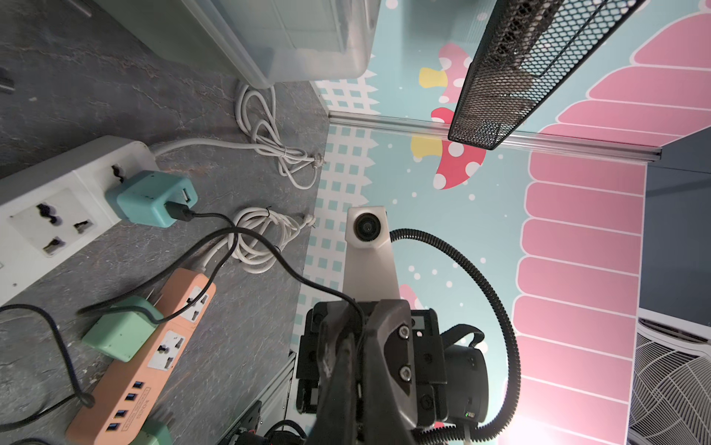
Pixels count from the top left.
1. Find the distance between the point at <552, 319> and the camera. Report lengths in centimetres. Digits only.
69.3
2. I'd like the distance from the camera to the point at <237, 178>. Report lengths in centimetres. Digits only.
39.5
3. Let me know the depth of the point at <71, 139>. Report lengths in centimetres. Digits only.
19.3
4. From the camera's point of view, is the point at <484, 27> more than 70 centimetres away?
No.
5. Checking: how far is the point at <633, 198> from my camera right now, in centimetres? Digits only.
69.6
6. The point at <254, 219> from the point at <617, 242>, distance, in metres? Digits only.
0.940
